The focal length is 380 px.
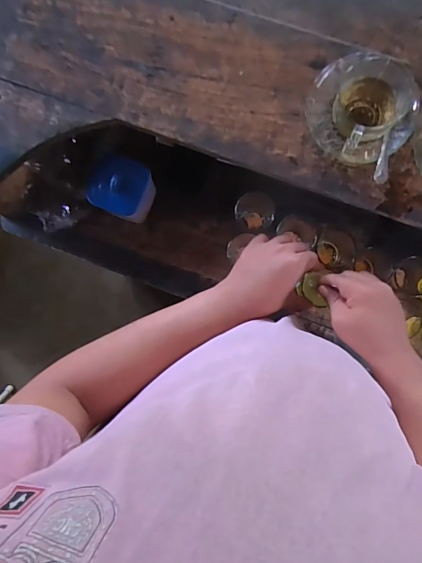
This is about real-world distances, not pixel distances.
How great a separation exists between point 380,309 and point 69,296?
1.286 meters

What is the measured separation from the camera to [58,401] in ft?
1.321

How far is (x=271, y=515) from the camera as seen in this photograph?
220mm

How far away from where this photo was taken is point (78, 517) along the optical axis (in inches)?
7.75

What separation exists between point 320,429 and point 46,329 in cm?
143.1

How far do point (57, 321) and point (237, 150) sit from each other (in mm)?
1228

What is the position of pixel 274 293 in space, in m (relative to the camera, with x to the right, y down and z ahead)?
(0.082, 0.016, 0.488)

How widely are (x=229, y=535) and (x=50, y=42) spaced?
2.131 feet

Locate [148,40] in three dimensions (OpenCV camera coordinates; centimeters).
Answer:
(-8.9, -34.1, 53.9)

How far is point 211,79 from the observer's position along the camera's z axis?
531 mm

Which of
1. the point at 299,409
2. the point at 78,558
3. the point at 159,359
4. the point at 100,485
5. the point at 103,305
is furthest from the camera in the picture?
the point at 103,305

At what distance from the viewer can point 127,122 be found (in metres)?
0.542

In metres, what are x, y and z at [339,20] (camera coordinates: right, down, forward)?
(0.219, -0.444, 0.647)

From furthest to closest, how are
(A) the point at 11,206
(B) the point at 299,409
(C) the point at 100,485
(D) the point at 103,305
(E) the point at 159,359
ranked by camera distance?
(D) the point at 103,305
(A) the point at 11,206
(E) the point at 159,359
(B) the point at 299,409
(C) the point at 100,485

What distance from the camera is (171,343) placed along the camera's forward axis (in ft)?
1.481

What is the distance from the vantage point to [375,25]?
641 mm

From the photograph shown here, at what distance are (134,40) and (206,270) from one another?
36.2 cm

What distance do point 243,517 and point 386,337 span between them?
32.1cm

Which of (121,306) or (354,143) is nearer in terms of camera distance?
(354,143)

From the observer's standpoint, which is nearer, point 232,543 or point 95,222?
point 232,543

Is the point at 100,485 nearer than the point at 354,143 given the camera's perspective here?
Yes

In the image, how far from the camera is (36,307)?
1532 mm

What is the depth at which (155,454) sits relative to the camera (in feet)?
0.768
